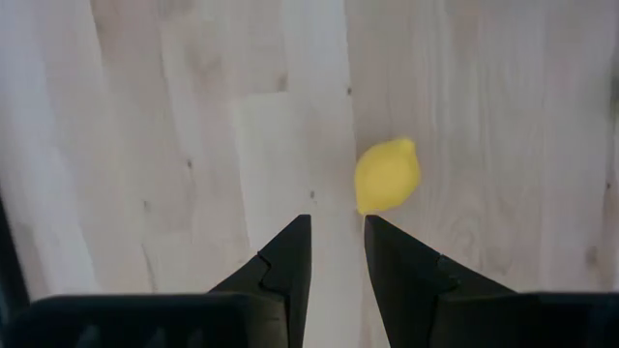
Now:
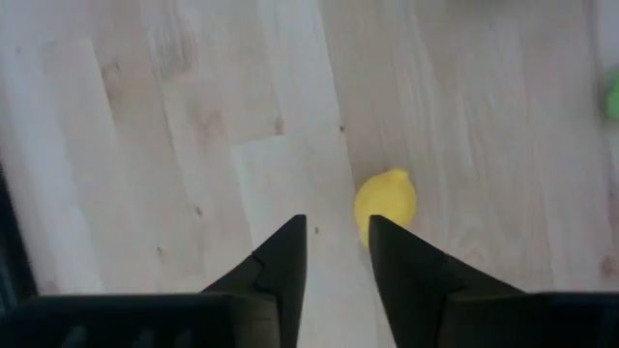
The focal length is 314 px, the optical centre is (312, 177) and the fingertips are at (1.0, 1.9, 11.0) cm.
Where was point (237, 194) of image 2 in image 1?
[232, 151]
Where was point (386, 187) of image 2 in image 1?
[389, 157]
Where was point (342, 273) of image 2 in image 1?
[335, 241]
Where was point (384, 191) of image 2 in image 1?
[387, 162]
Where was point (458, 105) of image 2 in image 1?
[472, 79]
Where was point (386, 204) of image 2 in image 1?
[387, 175]
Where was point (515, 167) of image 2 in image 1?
[520, 151]
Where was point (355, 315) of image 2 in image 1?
[343, 285]
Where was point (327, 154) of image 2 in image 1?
[331, 117]
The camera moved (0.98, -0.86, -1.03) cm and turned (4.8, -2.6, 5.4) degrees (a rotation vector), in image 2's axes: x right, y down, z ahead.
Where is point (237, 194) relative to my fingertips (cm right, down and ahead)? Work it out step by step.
Match in image 1: (232, 151)
Lens distortion: small
Without the rotation = (232, 151) rotated by (-4.8, 2.6, -5.4) degrees = (246, 184)
Shift in y = 184 − 194 = -10 px
Pixels from centre = 184 − 177 = 7 px
Depth = (focal length × move down − pixels from centre × move ahead) / shift = (314 × (-0.86) − 7 × (-1.03)) / (-10) = (-270.04 − (-7.21)) / (-10) = -262.83 / (-10) = 26.3 cm
Right of the camera = (x − centre x) × depth / focal length = (237 − 312) × 26.3 / 314 = -6.3 cm
Down from the camera = (y − centre y) × depth / focal length = (194 − 177) × 26.3 / 314 = 1.4 cm
From the fingertips = (right, down, depth) − fingertips = (-6.3, 1.4, 26.3) − (1.0, 1.9, 11.0) = (-7.3, -0.5, 15.3) cm
If I closed now, would that point be between the fingertips? no
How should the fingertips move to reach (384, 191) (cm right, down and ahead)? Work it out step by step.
Match in image 1: (387, 162)
Lens distortion: small
Without the rotation = (387, 162) rotated by (-4.8, 2.6, -5.4) degrees = (402, 181)
Shift in x = 402 − 384 = 18 px
Pixels from centre = 402 − 312 = 90 px
Depth = (focal length × move right − pixels from centre × move ahead) / shift = (314 × 0.98 − 90 × (-1.03)) / 18 = (307.72 − (-92.7)) / 18 = 400.42 / 18 = 22.2 cm
Right of the camera = (x − centre x) × depth / focal length = (384 − 312) × 22.2 / 314 = 5.1 cm
Down from the camera = (y − centre y) × depth / focal length = (191 − 177) × 22.2 / 314 = 1.0 cm
From the fingertips = (right, down, depth) − fingertips = (5.1, 1.0, 22.2) − (1.0, 1.9, 11.0) = (4.1, -0.9, 11.2) cm
If I closed now, would that point be between the fingertips? no
